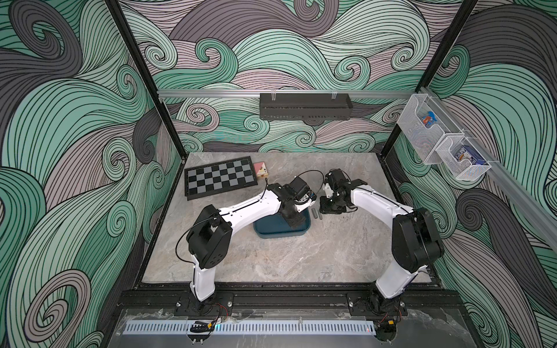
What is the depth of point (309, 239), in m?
0.908
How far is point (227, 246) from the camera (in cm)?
50.0
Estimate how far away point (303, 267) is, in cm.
83.4
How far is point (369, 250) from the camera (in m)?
0.878
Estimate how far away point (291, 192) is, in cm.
68.8
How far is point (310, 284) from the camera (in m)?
0.814
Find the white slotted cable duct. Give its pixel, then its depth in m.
(304, 326), 0.708 m
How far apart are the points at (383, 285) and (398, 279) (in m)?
0.096
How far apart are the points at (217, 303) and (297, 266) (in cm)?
31.9
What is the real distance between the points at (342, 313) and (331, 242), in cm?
25.4
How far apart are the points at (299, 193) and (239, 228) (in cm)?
25.8
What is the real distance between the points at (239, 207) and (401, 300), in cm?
69.1
